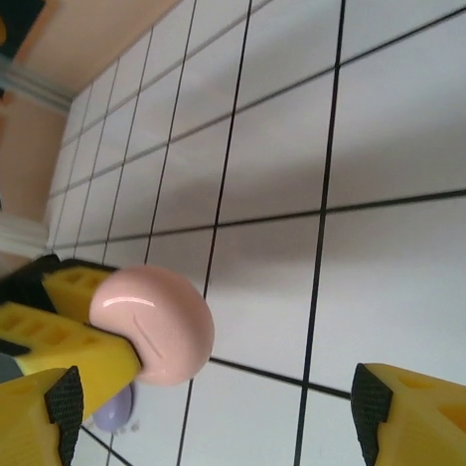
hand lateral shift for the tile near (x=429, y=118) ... 111mm to the right
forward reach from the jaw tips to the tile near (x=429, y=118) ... 139mm
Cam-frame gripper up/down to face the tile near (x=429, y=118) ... up
